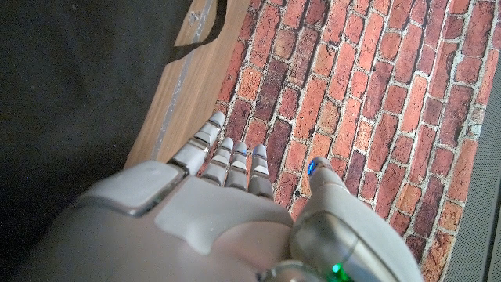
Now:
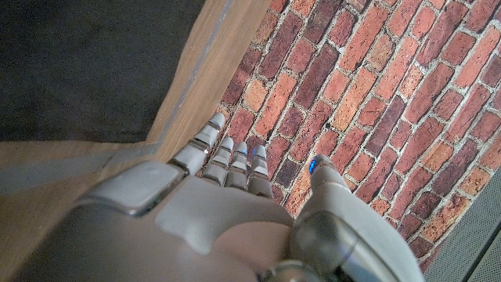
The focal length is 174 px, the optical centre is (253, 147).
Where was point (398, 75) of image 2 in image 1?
[350, 133]
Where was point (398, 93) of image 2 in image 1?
[355, 149]
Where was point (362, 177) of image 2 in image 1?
hidden
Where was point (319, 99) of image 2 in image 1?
[283, 171]
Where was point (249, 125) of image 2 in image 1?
hidden
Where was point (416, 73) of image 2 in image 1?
[366, 126]
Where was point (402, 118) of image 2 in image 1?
[366, 169]
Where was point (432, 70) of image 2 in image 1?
[379, 120]
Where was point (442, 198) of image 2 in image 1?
[427, 239]
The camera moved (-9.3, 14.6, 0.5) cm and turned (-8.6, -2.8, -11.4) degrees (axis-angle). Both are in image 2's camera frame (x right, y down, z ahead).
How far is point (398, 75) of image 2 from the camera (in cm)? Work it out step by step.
In image 1: (350, 133)
Lens distortion: small, but non-square pixels can throw off triangulation
Estimated depth ~ 53.6 cm
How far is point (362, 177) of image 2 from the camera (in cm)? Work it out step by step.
In image 1: hidden, so can't triangulate
Estimated depth ~ 58.5 cm
